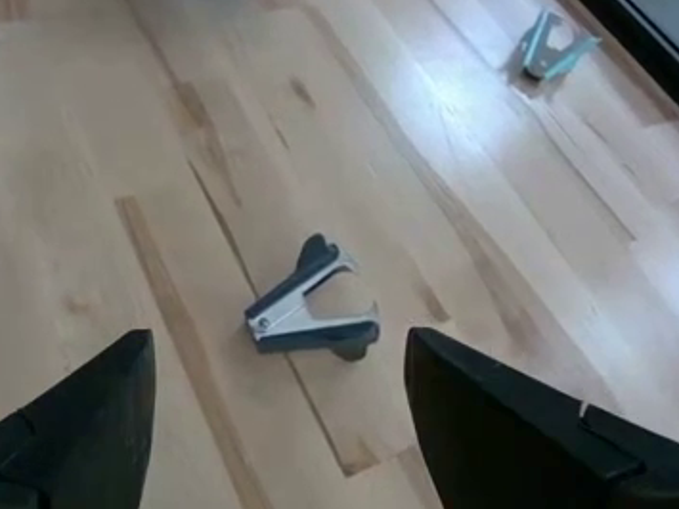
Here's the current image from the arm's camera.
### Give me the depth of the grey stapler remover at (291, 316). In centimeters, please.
26.8 cm

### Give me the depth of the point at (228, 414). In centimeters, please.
25.0 cm

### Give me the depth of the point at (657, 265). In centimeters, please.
38.9 cm

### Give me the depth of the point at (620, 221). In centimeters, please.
39.9 cm

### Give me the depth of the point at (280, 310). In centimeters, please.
26.6 cm

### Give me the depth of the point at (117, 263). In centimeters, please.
26.6 cm

